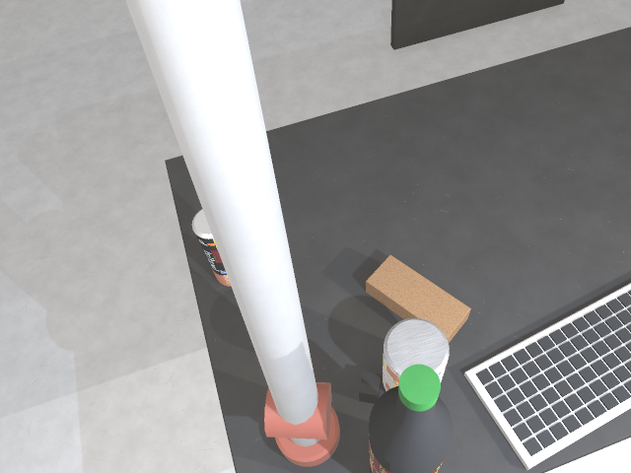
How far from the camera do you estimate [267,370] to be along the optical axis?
463 mm

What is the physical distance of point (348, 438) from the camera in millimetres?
666

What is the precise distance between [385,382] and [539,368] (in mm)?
198

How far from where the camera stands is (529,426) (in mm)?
637

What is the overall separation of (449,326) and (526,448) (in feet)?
0.549

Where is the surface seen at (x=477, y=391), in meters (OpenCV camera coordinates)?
(0.203, 0.194, 0.671)

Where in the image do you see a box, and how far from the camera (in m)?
(416, 297), 0.726 m

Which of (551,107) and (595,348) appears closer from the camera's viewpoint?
(595,348)

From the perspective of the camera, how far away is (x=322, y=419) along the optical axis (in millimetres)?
555

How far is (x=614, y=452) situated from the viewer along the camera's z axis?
1.262 metres

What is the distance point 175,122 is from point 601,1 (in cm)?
250.4

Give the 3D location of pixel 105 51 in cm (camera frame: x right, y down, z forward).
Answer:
(-86.9, -76.7, 229.3)

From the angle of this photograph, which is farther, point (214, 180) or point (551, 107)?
point (551, 107)

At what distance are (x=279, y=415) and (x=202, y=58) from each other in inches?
16.61

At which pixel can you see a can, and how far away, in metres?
[413,349], 0.606 metres

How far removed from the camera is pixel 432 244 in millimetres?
809

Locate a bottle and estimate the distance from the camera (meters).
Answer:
(410, 425), 0.430 meters

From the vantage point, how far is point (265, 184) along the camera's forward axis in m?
0.299

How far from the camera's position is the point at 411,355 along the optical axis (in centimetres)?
60.3

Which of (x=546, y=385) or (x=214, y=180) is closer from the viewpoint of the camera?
(x=214, y=180)

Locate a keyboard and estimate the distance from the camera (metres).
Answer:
(618, 351), 0.676 metres
